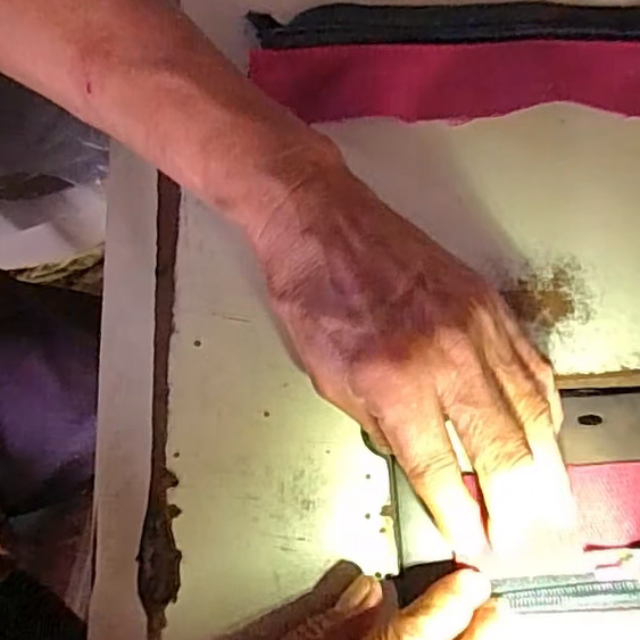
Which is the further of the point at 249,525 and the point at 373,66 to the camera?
the point at 373,66

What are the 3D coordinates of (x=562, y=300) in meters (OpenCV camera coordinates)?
(0.104, -0.010, 0.296)

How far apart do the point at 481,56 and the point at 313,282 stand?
157mm

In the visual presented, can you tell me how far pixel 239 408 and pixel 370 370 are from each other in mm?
76

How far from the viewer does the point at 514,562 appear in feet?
0.867

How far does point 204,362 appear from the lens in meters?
0.279

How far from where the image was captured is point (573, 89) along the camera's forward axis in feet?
1.022

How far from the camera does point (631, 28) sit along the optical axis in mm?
330

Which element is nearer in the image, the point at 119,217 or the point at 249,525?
the point at 249,525

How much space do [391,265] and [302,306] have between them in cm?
3.5

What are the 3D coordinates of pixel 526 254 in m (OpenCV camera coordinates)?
(0.090, -0.030, 0.299)

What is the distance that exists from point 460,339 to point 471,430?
0.031 m

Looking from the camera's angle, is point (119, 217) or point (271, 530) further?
point (119, 217)

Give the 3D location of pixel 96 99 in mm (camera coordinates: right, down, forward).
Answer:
(-92, -91, 265)

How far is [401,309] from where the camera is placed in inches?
9.04

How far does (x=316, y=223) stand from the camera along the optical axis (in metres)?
0.247

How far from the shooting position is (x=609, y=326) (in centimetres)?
29.5

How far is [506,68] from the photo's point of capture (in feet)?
1.037

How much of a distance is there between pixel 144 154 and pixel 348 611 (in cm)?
19.3

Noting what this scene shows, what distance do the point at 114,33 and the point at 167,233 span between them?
3.26 inches

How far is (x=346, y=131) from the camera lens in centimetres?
30.0
